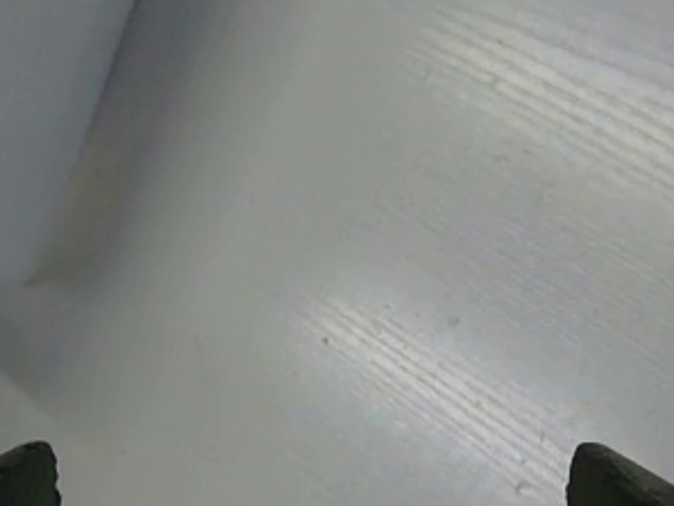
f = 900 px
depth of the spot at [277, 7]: 42.0 cm
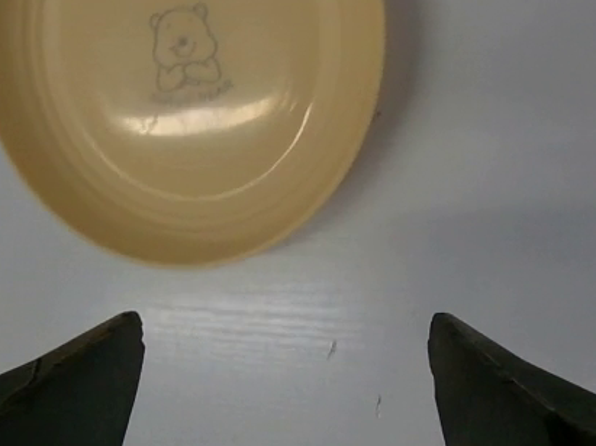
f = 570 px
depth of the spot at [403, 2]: 24.0 cm
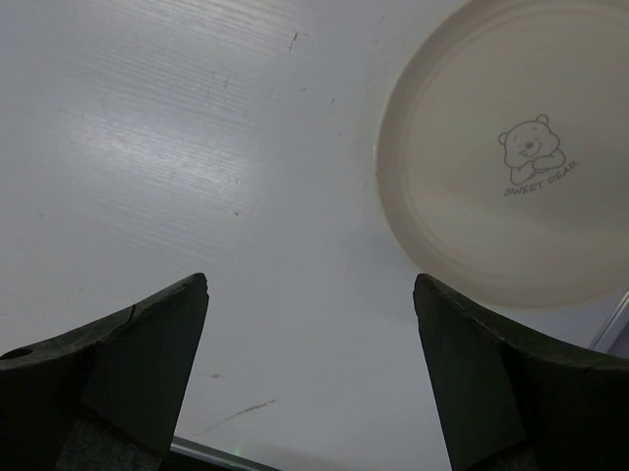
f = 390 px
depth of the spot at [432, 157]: 24.8 cm
